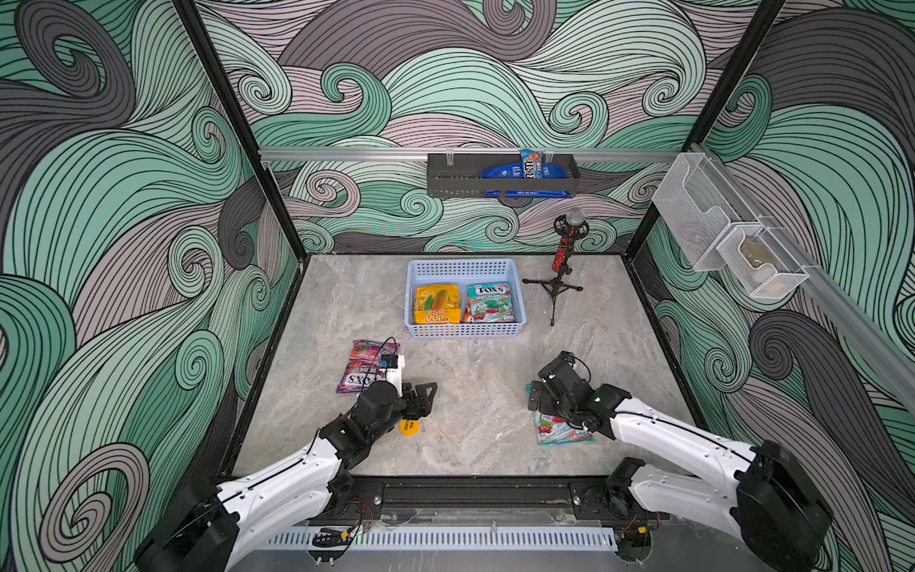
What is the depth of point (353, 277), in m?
1.180
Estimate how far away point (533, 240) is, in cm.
123.4
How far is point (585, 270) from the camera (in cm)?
120.0
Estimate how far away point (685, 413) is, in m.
0.882
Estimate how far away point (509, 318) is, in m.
1.011
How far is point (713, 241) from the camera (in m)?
0.756
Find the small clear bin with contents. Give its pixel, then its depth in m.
(761, 267), 0.652 m
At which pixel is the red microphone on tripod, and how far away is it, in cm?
(573, 224), 96.1 cm
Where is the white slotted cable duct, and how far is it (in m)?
(598, 539), 0.707 m
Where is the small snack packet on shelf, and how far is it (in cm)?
(532, 159), 92.9 cm
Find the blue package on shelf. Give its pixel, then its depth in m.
(501, 170), 0.950 m
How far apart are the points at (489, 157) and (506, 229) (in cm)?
31.3
